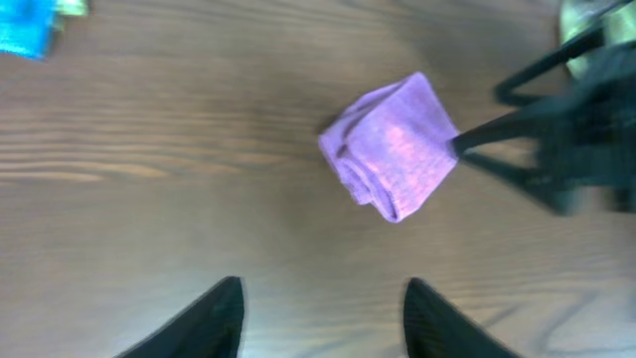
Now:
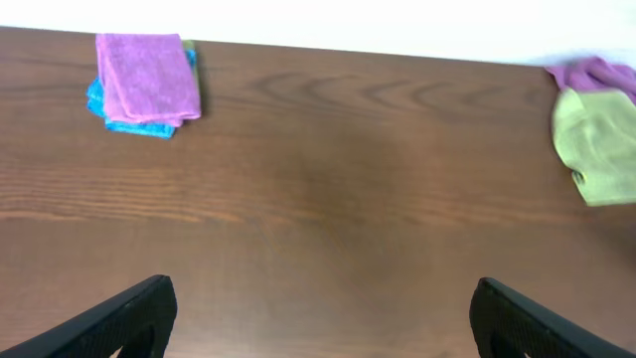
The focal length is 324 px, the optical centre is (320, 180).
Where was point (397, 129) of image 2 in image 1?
[371, 39]
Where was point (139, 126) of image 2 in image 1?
out of view
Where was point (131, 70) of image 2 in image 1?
out of view
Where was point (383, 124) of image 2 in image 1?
[352, 33]
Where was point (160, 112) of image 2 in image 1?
out of view
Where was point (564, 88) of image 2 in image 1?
out of view
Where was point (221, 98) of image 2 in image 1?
[118, 1]
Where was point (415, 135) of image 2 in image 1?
[396, 47]
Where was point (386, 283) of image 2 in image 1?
[368, 241]
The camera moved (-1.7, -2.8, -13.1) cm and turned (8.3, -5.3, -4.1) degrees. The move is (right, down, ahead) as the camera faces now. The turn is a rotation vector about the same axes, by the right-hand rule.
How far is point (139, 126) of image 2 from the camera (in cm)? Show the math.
Same point in image 1: out of view, so can't triangulate
Depth ≈ 48.1 cm
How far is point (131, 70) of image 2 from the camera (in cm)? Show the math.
Same point in image 1: out of view, so can't triangulate
Depth ≈ 44.5 cm
